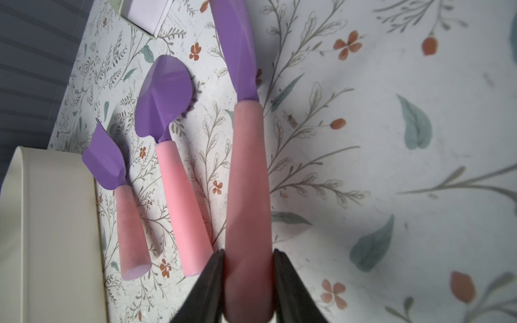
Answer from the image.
Which direction, left or right, aligns the end effector with the purple shovel at pixel <103, 159>? Answer in a sentence.
Pretty sure it's left.
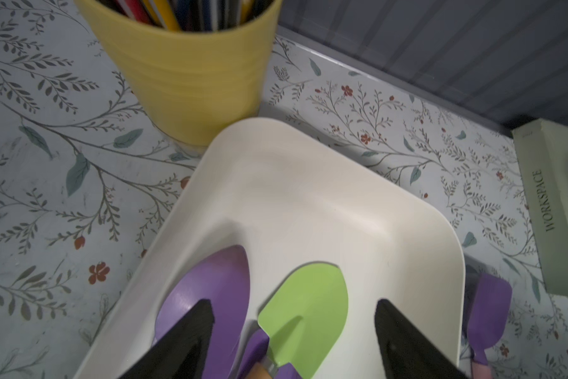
Which direction, left or right, aligns the end effector with the yellow pencil cup at pixel <192, 75>? Answer in a sentence.
Pretty sure it's left.
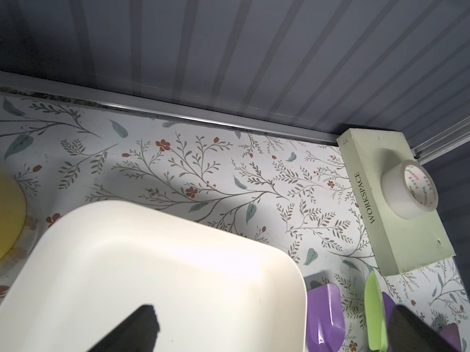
Which direction, left or right, aligns the end effector with the purple shovel at pixel <326, 330>? Answer in a sentence.
Pretty sure it's right.
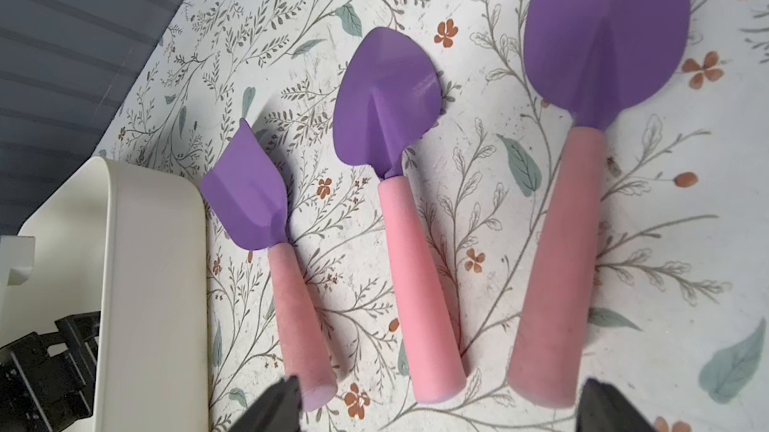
Which direction, left or right, aligns the end effector with the purple shovel at pixel <608, 16>? Answer in a sentence.
Pretty sure it's right.
